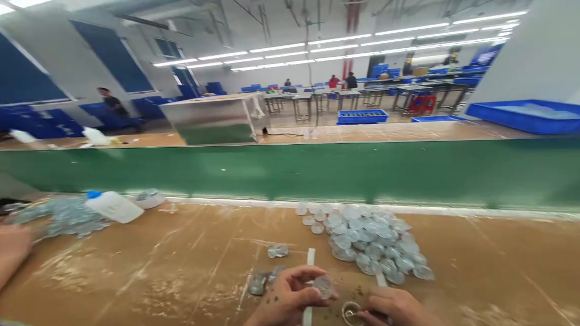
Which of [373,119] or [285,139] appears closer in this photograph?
[285,139]

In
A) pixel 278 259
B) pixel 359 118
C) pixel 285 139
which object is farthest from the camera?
pixel 359 118

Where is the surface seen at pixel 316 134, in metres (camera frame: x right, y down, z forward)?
(0.186, -0.267, 1.093)

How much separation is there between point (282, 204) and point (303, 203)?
0.251 feet

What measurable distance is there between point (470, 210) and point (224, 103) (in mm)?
1302

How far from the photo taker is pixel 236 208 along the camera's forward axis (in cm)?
58.1

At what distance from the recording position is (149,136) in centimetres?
163.0

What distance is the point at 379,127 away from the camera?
1.19m

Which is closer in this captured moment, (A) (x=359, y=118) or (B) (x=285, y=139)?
(B) (x=285, y=139)

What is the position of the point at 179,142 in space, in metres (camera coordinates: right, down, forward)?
(-1.022, -0.254, 1.477)

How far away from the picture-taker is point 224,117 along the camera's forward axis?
3.464ft

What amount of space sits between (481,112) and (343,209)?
156.2 cm

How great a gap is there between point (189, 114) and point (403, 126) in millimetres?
1533

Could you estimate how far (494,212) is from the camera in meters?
0.47

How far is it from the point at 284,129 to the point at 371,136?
652mm

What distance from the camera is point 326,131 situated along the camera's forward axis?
3.751ft

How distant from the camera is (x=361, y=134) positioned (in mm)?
1103

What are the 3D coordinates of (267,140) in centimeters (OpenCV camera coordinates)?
(-16.4, -22.5, 118.3)

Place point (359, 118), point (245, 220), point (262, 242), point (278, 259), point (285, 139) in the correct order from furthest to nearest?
point (359, 118)
point (285, 139)
point (245, 220)
point (262, 242)
point (278, 259)

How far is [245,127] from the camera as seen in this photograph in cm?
107.5

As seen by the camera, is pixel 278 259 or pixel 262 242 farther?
pixel 262 242

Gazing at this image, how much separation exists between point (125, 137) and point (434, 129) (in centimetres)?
272.9

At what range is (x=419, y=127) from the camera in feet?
3.65
